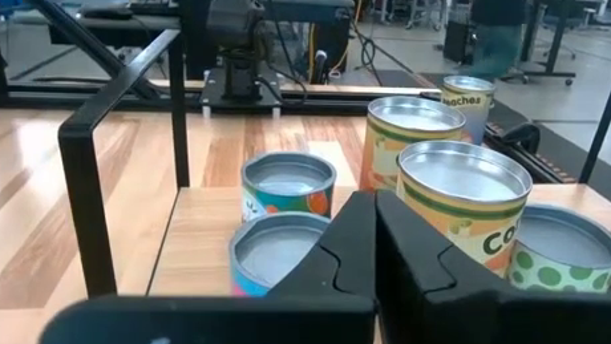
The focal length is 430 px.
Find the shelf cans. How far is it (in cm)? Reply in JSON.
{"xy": [460, 195], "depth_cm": 20.4}
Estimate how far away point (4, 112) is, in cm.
62.9
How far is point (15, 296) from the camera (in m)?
0.31
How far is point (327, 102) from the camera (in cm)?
73.5
